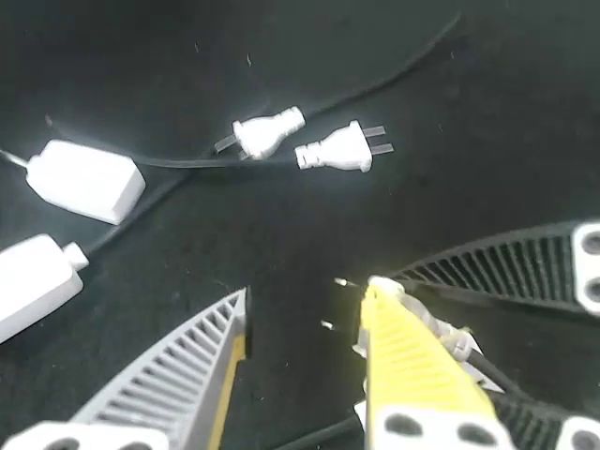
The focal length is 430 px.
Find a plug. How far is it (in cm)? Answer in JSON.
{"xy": [344, 150], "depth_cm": 22.1}
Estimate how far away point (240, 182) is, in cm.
22.2
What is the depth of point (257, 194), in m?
0.219
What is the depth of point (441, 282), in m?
0.130
